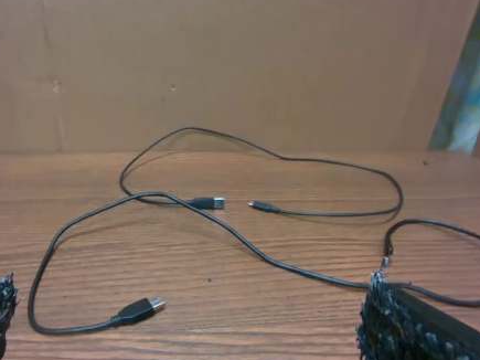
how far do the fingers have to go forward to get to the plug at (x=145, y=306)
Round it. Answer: 16 centimetres.
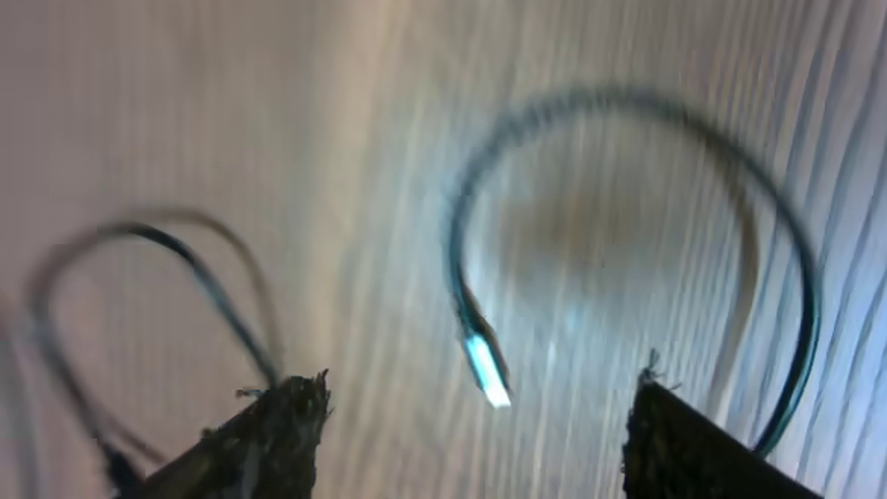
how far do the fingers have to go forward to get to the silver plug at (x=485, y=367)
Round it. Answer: 8 centimetres.
